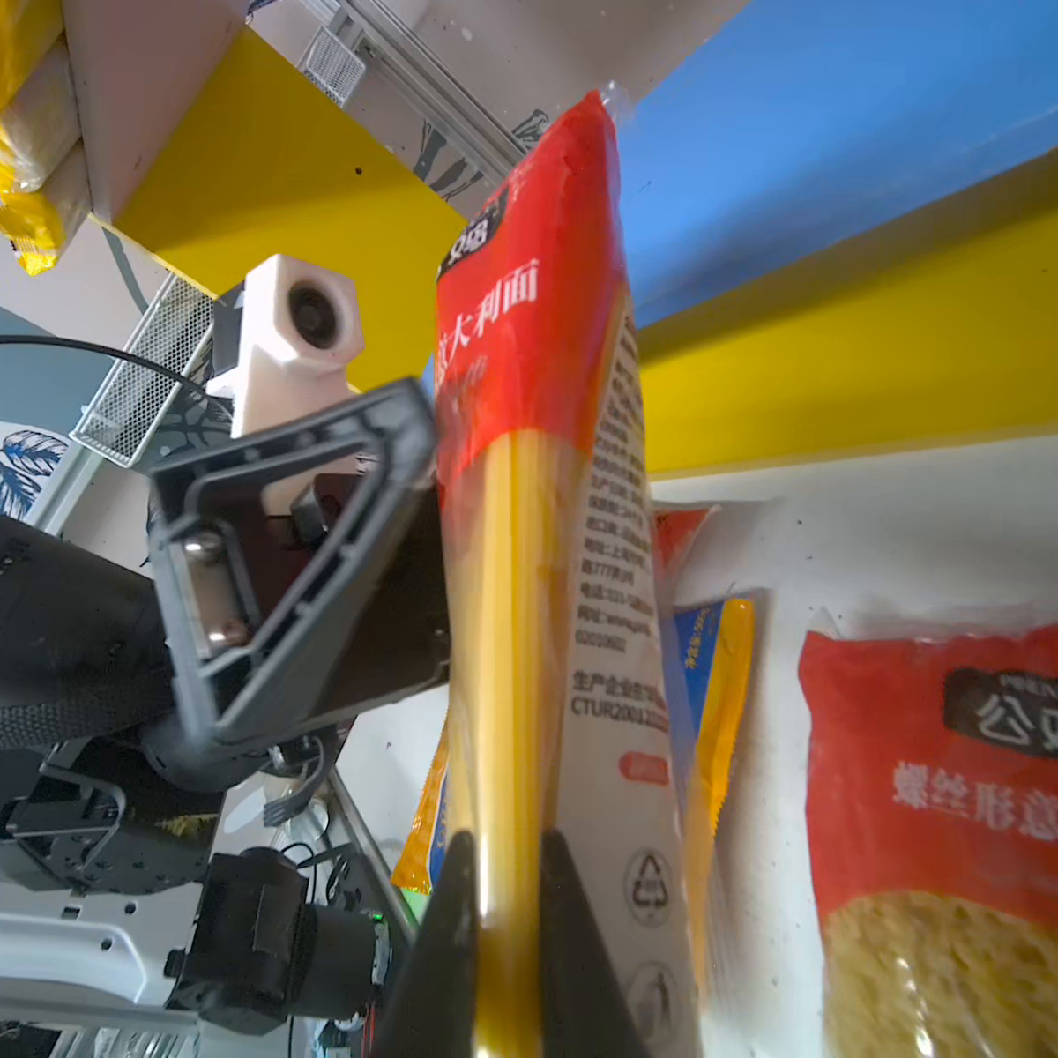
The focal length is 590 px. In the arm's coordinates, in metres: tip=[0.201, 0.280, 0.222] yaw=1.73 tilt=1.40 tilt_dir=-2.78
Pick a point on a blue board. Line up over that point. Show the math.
Blue board: at (837, 112)
Spot straight below the gripper: (943, 1029)
Gap right in the picture: about 0.127 m, ignoring height (the point only appears left of the landing spot because of the viewpoint)
Gap up in the picture: about 0.230 m
Picture right, in the arm's axes = (cos(yaw), sin(yaw)) = (cos(1.73), sin(1.73)) = (-0.159, 0.987)
Picture up, in the arm's axes = (-sin(yaw), cos(yaw)) = (-0.987, -0.159)
Move = gap right * picture right + gap up * picture up = 0.127 * (-0.159, 0.987) + 0.230 * (-0.987, -0.159) = (-0.247, 0.089) m
Target = tip + move = (0.201, 0.280) + (-0.247, 0.089) = (-0.046, 0.369) m
Length of the move = sqrt((-0.247)^2 + 0.089^2) = 0.263 m
Lined up already (within 0.02 m)? 0.263 >= 0.02, so no
